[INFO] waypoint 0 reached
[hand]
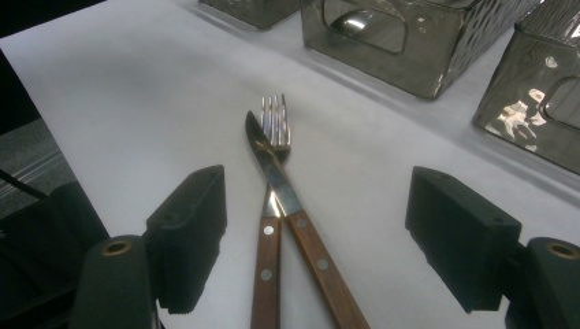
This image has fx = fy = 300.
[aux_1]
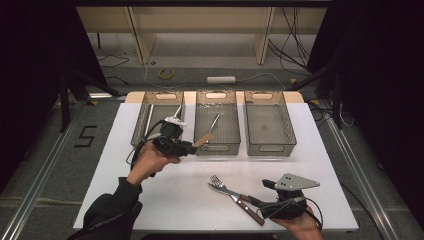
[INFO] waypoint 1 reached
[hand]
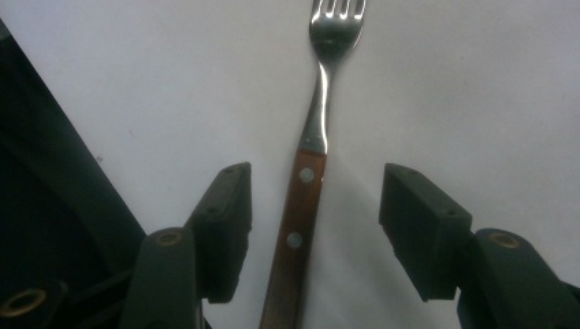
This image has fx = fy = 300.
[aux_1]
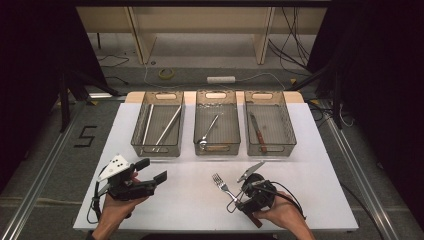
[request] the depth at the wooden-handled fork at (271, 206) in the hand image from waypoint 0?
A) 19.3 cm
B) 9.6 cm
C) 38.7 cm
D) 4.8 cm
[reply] A
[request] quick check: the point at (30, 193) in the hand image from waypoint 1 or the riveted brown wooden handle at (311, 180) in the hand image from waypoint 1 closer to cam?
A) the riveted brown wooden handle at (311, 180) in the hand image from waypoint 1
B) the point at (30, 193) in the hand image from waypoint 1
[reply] A
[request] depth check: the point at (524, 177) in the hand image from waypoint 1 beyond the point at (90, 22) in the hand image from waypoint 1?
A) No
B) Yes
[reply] A
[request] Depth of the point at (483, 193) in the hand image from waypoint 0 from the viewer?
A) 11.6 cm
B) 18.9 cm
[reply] B
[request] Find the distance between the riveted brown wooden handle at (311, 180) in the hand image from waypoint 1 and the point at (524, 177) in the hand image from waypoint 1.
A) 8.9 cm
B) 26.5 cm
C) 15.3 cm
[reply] A
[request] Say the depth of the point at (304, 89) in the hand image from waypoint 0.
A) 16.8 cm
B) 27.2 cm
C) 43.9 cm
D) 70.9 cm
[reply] B
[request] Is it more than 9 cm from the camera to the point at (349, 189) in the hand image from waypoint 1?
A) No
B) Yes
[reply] B
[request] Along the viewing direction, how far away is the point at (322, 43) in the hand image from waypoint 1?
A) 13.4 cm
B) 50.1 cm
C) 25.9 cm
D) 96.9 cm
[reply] A
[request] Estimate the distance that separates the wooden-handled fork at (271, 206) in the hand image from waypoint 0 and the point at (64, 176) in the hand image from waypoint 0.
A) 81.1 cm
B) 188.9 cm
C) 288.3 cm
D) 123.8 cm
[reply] D
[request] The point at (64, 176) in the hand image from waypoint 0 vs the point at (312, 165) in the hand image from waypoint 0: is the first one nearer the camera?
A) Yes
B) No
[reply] B
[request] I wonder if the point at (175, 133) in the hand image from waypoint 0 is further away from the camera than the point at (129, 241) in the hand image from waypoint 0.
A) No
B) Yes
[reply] B
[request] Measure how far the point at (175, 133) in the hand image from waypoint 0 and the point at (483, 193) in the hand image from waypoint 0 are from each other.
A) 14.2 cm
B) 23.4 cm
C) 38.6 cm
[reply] B
